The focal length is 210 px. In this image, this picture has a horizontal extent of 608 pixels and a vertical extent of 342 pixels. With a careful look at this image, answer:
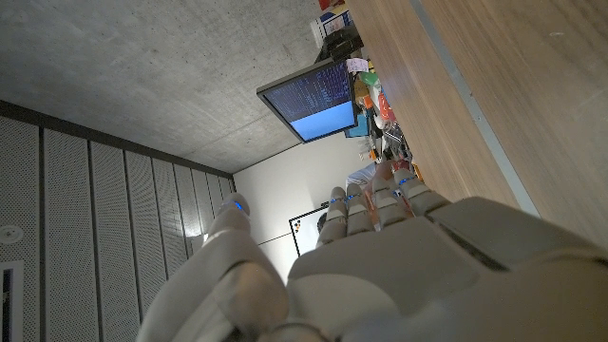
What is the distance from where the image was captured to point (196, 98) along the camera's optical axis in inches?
54.02

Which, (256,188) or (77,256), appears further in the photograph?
(256,188)

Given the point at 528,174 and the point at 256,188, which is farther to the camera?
the point at 256,188

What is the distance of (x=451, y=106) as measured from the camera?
27.1 centimetres

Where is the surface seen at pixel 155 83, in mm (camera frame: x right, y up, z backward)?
(-844, 510, -1186)

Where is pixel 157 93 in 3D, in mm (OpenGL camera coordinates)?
(-877, 480, -1249)

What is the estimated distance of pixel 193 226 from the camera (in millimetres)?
1829

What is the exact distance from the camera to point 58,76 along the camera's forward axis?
1000mm

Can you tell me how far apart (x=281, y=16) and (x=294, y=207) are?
5.476ft

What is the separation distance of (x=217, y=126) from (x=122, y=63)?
0.709 m

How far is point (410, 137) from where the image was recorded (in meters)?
0.451

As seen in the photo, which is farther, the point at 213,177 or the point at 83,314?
the point at 213,177

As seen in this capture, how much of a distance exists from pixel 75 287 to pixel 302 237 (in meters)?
1.497

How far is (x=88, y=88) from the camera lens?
109.5 centimetres

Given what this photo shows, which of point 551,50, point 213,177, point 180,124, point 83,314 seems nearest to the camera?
point 551,50

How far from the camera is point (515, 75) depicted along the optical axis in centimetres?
17.1

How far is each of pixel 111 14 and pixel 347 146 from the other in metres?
1.948

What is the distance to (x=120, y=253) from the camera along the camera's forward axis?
1256 mm

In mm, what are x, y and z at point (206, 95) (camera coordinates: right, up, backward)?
(-644, 518, -1378)

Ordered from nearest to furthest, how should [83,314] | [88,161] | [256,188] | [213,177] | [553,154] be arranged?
[553,154], [83,314], [88,161], [213,177], [256,188]

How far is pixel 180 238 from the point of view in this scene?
1668 millimetres

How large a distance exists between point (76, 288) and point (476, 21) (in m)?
1.654

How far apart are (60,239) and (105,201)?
10.98 inches
